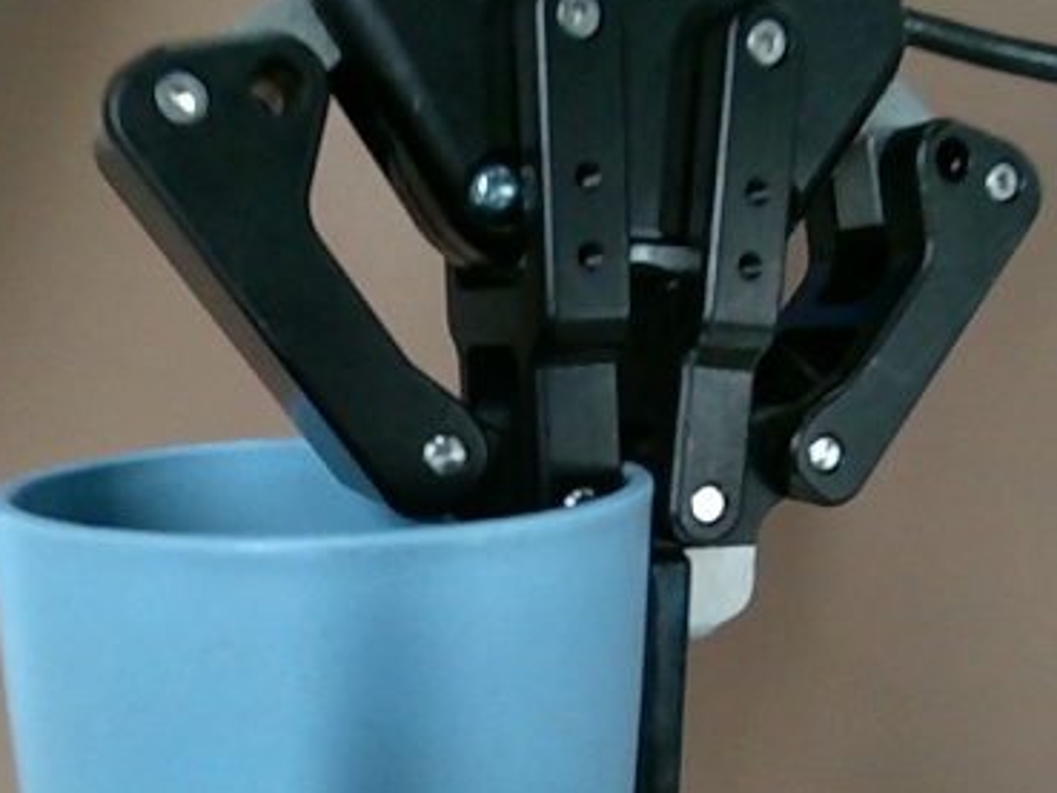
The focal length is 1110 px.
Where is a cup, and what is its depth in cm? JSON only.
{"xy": [319, 782], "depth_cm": 11.3}
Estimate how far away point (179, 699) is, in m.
0.111
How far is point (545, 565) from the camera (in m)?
0.118
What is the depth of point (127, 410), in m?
0.589
